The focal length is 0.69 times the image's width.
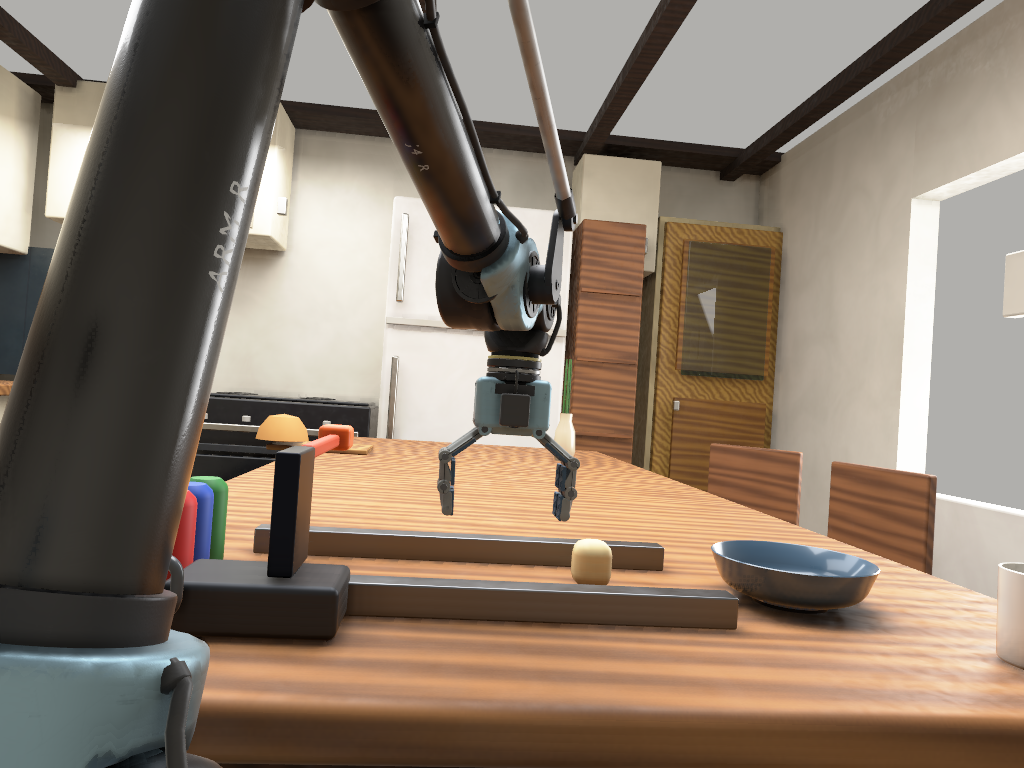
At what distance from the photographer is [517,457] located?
288.7cm

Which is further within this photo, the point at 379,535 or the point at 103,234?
the point at 379,535

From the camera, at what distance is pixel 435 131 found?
525 millimetres

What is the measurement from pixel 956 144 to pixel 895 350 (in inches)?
36.14

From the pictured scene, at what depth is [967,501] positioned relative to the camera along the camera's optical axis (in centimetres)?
283.8

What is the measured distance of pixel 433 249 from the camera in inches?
161.49

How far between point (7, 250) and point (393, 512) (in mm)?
3875

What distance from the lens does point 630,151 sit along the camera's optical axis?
15.296 feet

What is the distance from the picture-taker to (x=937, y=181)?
3.139 m

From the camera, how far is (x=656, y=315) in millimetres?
4515

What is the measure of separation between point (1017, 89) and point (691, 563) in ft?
8.844

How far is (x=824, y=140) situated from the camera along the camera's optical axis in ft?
13.551

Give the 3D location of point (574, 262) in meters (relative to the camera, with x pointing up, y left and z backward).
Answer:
(0.741, -0.381, -4.373)

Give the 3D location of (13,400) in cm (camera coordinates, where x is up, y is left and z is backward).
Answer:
(-0.6, 17.4, -25.1)

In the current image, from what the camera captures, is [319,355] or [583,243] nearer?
[583,243]

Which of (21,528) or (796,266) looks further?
(796,266)

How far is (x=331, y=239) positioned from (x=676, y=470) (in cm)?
264.6

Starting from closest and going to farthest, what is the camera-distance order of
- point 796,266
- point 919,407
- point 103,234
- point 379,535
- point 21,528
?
point 21,528 < point 103,234 < point 379,535 < point 919,407 < point 796,266

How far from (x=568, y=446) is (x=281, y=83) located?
2.566 metres

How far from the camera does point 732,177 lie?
485.8 centimetres

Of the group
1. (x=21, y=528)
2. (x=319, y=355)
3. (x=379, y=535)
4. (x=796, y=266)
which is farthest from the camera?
(x=319, y=355)

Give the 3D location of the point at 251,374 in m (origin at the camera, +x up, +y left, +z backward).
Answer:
(0.061, 1.673, -4.603)

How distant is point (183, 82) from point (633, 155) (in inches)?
187.33
